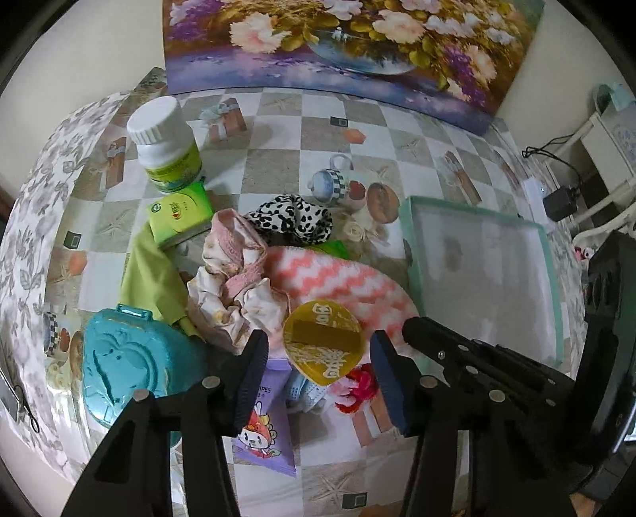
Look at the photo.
**To touch the green packet near column 179, row 213 and then the leopard-print scrunchie, should the gripper travel to the left or right?**
right

**Would a gripper nudging the green packet near column 179, row 213 straight to the image's vertical midline push it left or right?**
right

**To crop the yellow round lid out of this picture while leaving the white-capped bottle near column 167, row 143 in, which edge, left or right, should the crop come from?**
right

**To push the green cloth near column 151, row 275 off the farther of the photo's left and right edges, which side of it do I poke, left or right?**
left

